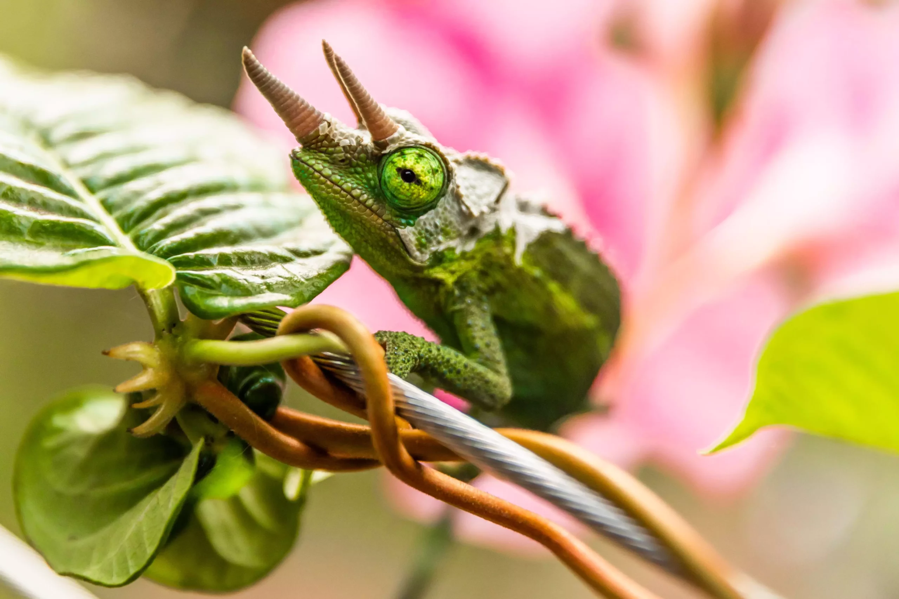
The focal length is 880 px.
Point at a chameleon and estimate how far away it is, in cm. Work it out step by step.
Position in the image: (456, 255)
Endpoints: (248, 50), (588, 406)
Span in pixels = √((588 − 248)² + (406 − 50)²) = 492 px
Physical span ≈ 7.0 cm
Distance from the camera = focal length × physical span / span in pixels = 880 × 7.0 / 492 = 12.5 cm
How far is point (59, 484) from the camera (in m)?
0.10
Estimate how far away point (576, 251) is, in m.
0.14
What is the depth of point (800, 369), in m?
0.09
